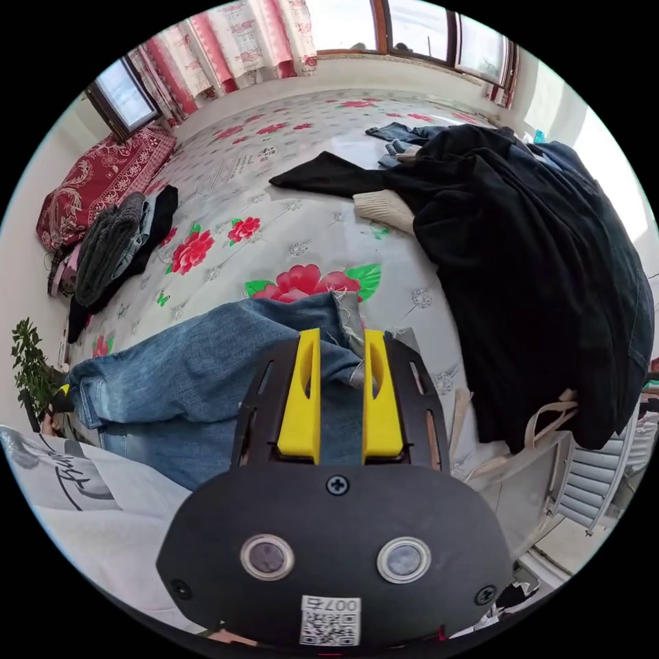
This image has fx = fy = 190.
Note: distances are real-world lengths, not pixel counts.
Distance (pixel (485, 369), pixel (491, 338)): 6.6 centimeters
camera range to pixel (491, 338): 31.6 centimeters
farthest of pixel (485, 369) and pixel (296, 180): Pixel (296, 180)
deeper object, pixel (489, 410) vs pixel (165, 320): Pixel (165, 320)
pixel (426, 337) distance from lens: 37.2 centimeters
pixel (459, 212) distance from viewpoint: 32.9 centimeters
